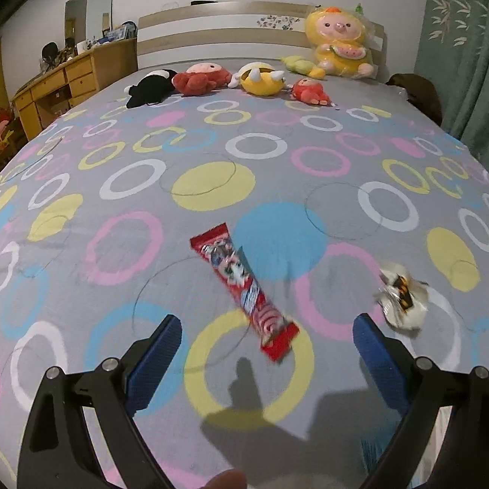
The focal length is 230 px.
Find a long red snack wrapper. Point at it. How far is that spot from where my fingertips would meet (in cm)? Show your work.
Where the fingertips would meet: pixel (266, 312), depth ≈ 13.1 cm
Long red snack wrapper: pixel (242, 292), depth ≈ 17.6 cm
Forward = object depth - fingertip depth = 17.6 - 13.1 = 4.5 cm
Right of the fingertips ≈ -1.8 cm
Down from the fingertips ≈ -0.4 cm
Distance = sqrt(forward^2 + right^2 + down^2) = sqrt(4.5^2 + (-1.8)^2 + (-0.4)^2) = 4.9 cm
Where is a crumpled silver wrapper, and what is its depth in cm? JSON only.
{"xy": [402, 296], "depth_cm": 18.6}
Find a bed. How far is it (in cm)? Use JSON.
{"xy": [81, 187], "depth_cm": 28.4}
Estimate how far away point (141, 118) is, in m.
0.47
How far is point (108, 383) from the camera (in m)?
0.06
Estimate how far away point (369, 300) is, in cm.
20.6
